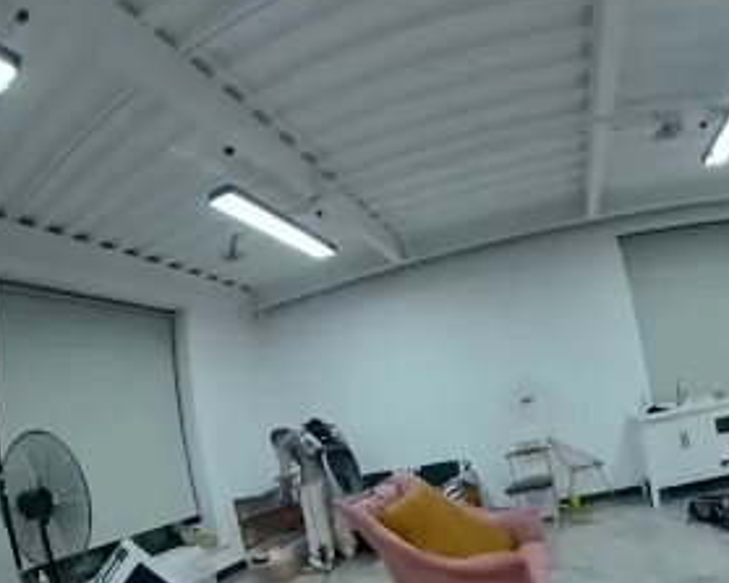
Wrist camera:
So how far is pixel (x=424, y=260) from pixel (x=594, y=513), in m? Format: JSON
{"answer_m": 2.98}

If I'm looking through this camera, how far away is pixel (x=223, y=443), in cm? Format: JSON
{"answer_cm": 402}

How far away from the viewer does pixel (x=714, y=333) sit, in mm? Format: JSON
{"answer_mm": 2748}

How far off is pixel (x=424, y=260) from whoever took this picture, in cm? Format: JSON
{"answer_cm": 421}

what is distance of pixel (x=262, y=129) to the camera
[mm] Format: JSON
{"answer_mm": 2517}

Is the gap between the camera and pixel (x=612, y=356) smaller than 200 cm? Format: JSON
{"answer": false}

